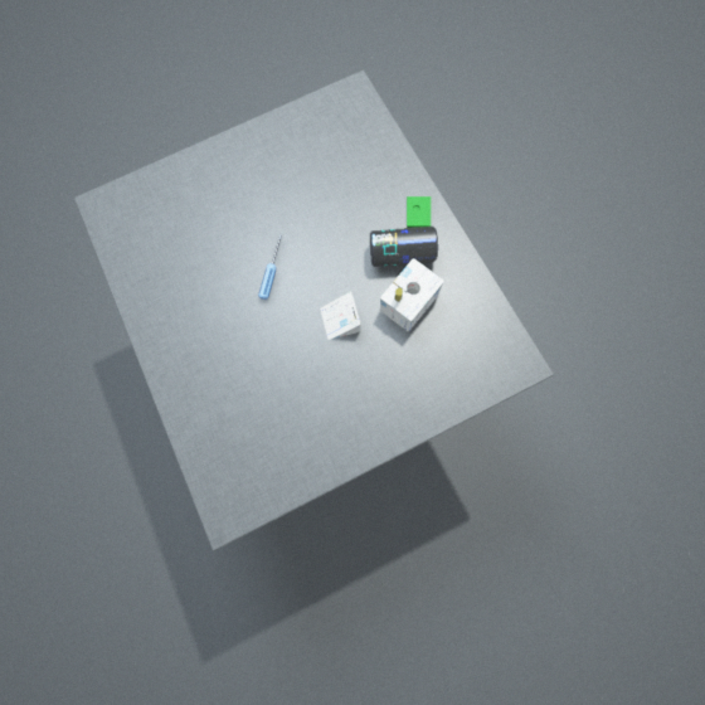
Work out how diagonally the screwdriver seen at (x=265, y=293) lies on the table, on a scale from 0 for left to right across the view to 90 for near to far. 77 deg
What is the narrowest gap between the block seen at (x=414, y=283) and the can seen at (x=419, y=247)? 0.3 inches
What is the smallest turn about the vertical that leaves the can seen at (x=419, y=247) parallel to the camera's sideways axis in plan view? 4 deg
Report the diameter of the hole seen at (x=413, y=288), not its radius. 1.0 inches
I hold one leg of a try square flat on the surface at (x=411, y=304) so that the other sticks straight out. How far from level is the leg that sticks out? 90 deg
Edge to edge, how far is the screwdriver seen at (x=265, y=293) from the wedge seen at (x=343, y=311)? 3.9 inches
